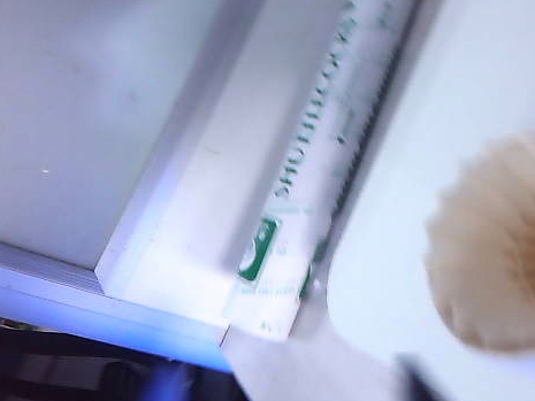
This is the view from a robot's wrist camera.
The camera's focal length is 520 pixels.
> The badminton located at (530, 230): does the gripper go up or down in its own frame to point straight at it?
down
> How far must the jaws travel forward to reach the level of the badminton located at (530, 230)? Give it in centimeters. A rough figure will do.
9 centimeters
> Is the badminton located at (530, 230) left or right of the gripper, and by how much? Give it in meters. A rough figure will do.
0.08 meters to the right
